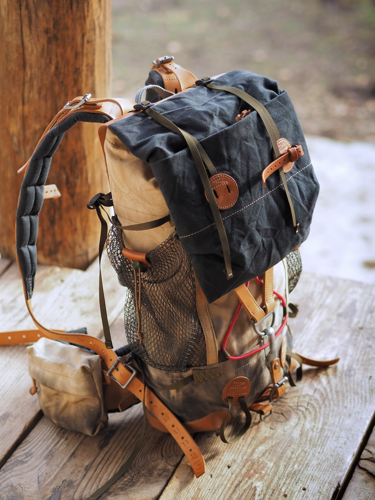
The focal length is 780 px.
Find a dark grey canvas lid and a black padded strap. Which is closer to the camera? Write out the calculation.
Dark grey canvas lid: at (235, 160), depth: about 105.2 cm
Black padded strap: at (37, 196), depth: about 121.9 cm
Comparison: 105.2 < 121.9
Answer: dark grey canvas lid
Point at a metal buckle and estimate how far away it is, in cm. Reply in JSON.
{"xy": [126, 366], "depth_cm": 118.2}
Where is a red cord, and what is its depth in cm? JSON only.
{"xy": [235, 318], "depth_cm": 113.7}
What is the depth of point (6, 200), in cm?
152.1
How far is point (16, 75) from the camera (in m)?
1.387
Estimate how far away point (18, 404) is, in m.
1.264
